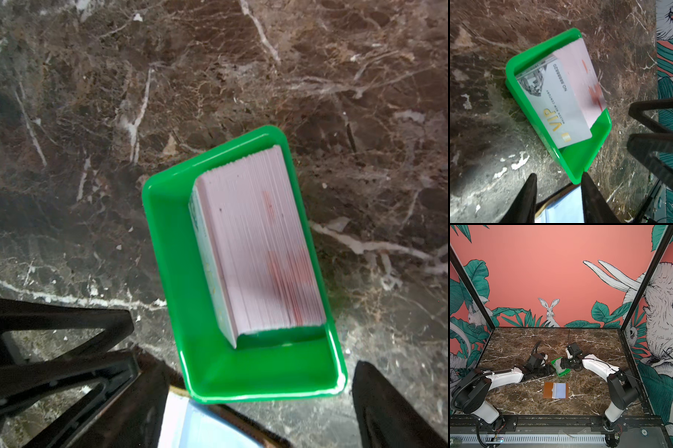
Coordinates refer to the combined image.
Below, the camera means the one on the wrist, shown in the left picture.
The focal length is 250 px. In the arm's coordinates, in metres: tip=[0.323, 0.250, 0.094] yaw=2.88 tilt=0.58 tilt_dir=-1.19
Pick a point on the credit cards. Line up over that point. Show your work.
Credit cards: pixel (259, 240)
Spot straight below the gripper: (298, 312)
Gap right in the picture ≈ -0.011 m
Gap up in the picture ≈ 0.047 m
Picture right, in the arm's axes = (cos(yaw), sin(yaw)) = (cos(2.88), sin(2.88)) = (-0.966, 0.259)
Picture up, in the arm's axes = (-sin(yaw), cos(yaw)) = (-0.259, -0.966)
Move = gap right · picture right + gap up · picture up = -0.011 · (-0.966, 0.259) + 0.047 · (-0.259, -0.966) = (-0.002, -0.048) m
Goal = tip + move = (0.323, 0.250) + (-0.002, -0.048) = (0.321, 0.202) m
Length of the move = √((-0.002)² + (-0.048)²) = 0.048 m
Lined up to begin with (within 0.02 m)? 0.048 ≥ 0.02, so no
